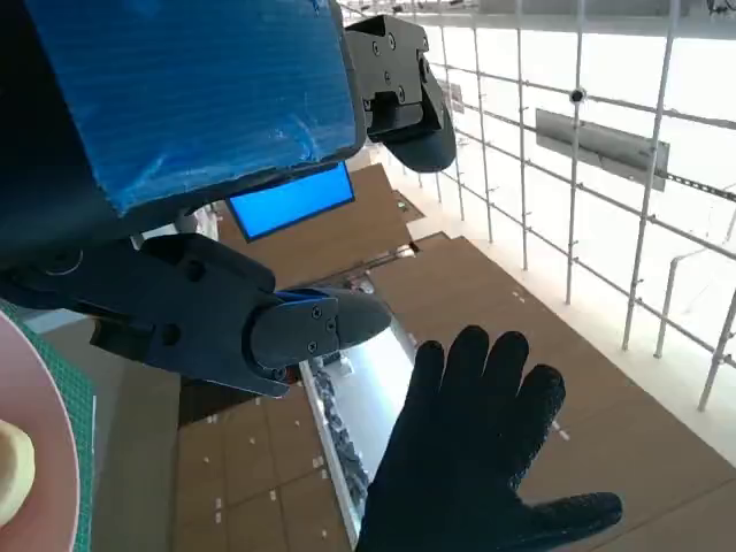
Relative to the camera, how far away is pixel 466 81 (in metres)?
4.28

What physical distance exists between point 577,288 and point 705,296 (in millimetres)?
930

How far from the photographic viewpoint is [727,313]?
249.2 cm

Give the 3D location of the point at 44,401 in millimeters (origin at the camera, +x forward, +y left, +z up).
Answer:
(300, 216, -83)

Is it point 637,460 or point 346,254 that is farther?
point 346,254

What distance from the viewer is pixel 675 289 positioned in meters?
2.76

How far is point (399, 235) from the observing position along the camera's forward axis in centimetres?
302.8

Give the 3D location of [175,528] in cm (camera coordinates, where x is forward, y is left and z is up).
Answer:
(207.2, 88.6, -115.8)

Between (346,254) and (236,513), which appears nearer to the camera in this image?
(236,513)

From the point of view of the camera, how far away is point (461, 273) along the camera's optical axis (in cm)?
336.1

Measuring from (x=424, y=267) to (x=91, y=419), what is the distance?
308.8 cm

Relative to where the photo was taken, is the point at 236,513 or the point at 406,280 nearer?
the point at 236,513

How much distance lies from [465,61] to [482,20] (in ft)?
1.68

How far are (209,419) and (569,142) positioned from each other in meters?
3.06

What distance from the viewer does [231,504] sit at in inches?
83.52

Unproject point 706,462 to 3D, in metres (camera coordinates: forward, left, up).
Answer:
(1.903, -1.450, -0.784)

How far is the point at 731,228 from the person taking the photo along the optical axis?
2.37 meters

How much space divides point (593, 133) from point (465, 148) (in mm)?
1670

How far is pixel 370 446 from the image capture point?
2.49 m

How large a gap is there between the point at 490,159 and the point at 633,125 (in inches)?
62.02

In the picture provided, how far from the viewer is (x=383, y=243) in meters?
3.00
